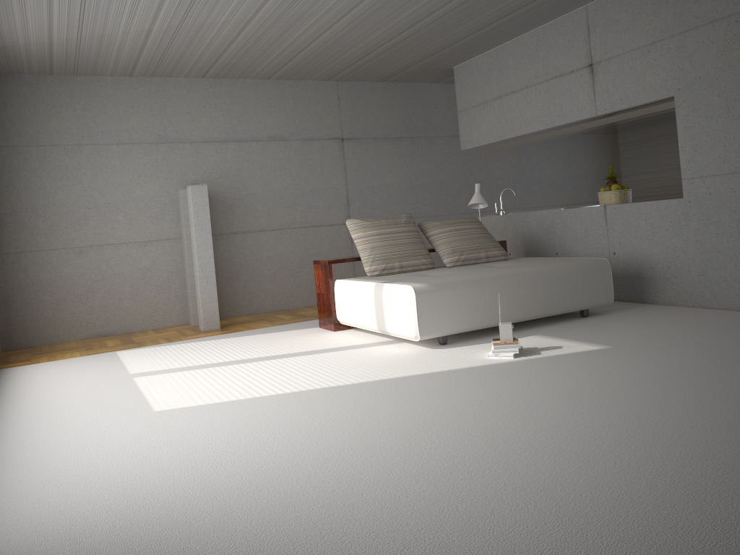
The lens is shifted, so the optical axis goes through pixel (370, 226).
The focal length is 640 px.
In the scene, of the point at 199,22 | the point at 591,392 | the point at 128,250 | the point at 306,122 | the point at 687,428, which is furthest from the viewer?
the point at 306,122

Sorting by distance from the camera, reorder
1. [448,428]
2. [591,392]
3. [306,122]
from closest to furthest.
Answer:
[448,428]
[591,392]
[306,122]

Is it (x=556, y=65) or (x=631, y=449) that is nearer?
(x=631, y=449)

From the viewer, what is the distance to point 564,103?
7148mm

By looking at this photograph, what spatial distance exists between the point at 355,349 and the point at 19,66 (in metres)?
5.01

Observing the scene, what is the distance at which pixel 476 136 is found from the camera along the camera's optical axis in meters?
8.65

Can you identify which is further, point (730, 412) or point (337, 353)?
point (337, 353)

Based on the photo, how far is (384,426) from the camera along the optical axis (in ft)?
10.6

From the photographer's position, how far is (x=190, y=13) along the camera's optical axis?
19.5 ft

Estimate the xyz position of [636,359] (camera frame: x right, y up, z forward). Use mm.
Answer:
(1723, -861, 4132)

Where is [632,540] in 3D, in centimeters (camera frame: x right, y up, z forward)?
(79, -94, 191)

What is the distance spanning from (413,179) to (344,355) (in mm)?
4917

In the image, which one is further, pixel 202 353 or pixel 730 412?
pixel 202 353

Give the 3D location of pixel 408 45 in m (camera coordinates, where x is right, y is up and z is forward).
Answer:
(0.46, 2.17, 7.66)

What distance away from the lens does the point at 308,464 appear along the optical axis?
280 centimetres

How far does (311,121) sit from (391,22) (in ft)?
8.33

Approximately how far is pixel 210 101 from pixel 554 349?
565 cm

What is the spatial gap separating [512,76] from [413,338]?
419cm

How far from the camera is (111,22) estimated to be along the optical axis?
5.98 m

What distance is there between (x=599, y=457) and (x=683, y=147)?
4.16 m

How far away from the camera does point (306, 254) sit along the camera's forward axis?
885 cm

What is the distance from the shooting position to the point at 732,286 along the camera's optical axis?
5550 mm

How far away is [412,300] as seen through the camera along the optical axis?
501 cm
